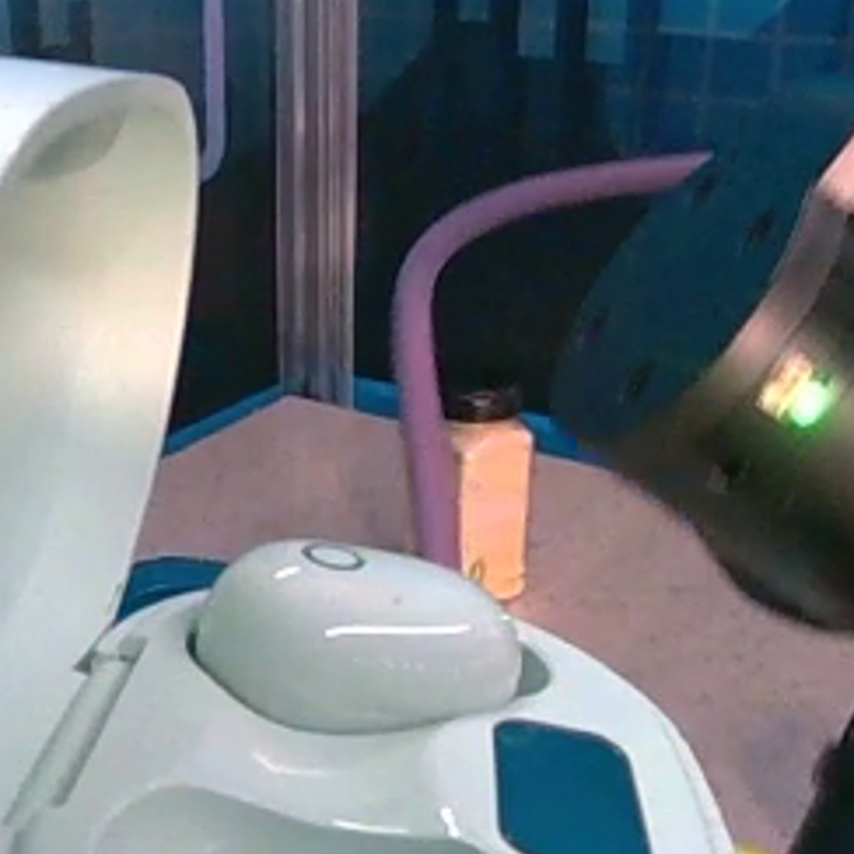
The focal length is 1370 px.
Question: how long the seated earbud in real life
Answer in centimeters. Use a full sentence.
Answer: The estimate for the length of the seated earbud is 2.1 cm.

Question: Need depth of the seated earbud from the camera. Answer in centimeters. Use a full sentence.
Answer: The picture puts the seated earbud at a depth of 8.2 cm.

